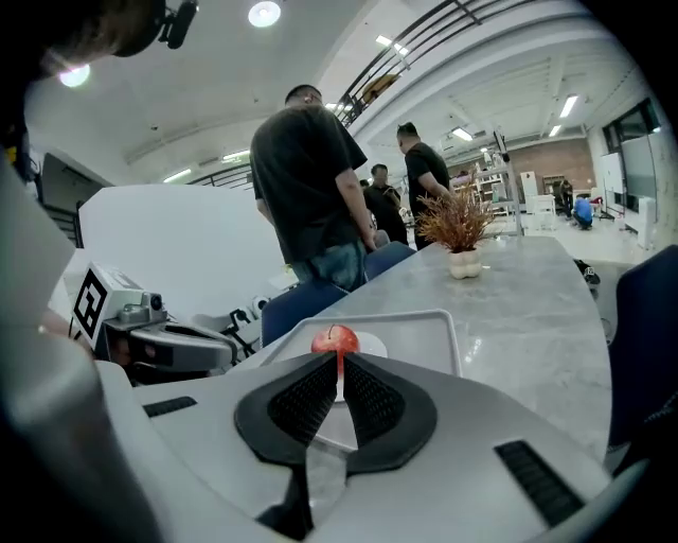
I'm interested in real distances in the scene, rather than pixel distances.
Question: What is the distance between the spot at pixel <430, 178> and the spot at pixel <388, 152>, measured point to point? A rough figure will do.
Answer: approx. 280 cm

Question: What's the 3D distance the spot at pixel <464, 211> to the spot at pixel <202, 305>? A rough figure will do.
Answer: approx. 316 cm

Question: Which is farther out, the spot at pixel <464, 211> or the spot at pixel <388, 152>?
Answer: the spot at pixel <388, 152>

Question: For the spot at pixel <337, 418> and the spot at pixel <430, 178>, which is farther from the camera?
Answer: the spot at pixel <430, 178>

Question: Is the spot at pixel <297, 256> or is the spot at pixel <436, 155> the farther one from the camera?
Answer: the spot at pixel <436, 155>

Question: Estimate the distance from the camera to the spot at pixel <202, 305>. A rough figure will do.
Answer: approx. 210 cm

